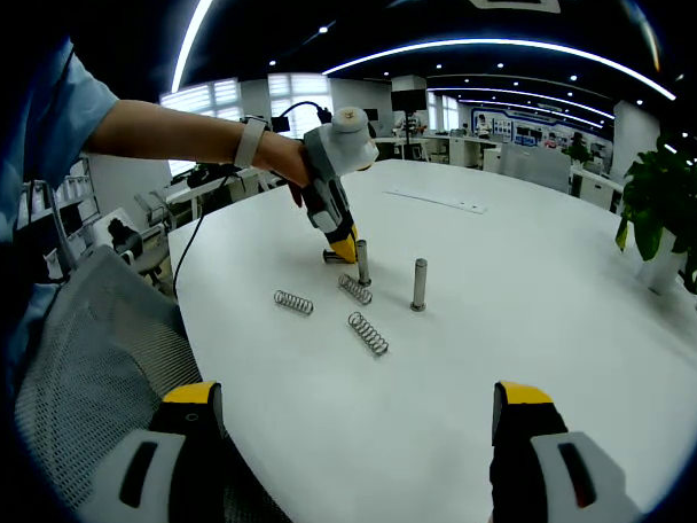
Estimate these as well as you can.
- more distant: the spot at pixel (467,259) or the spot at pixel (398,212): spot at pixel (398,212)
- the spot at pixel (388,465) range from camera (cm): 12
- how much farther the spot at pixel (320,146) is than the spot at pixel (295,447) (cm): 10
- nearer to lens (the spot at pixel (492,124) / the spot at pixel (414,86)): spot at pixel (414,86)
